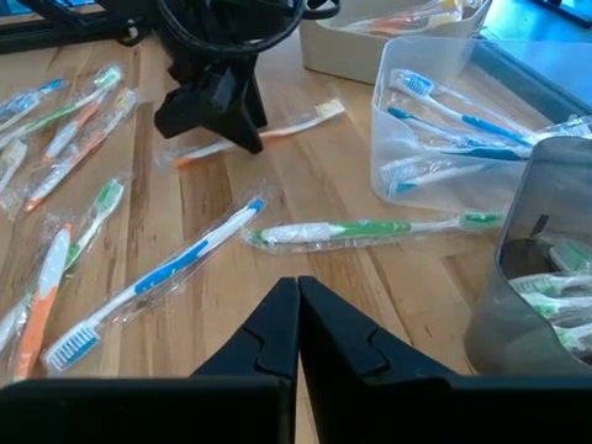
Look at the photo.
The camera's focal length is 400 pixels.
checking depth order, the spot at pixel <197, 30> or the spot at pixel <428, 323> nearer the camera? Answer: spot at pixel <428, 323>
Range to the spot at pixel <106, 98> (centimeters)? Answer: 45.7
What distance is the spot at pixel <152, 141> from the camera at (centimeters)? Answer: 39.8
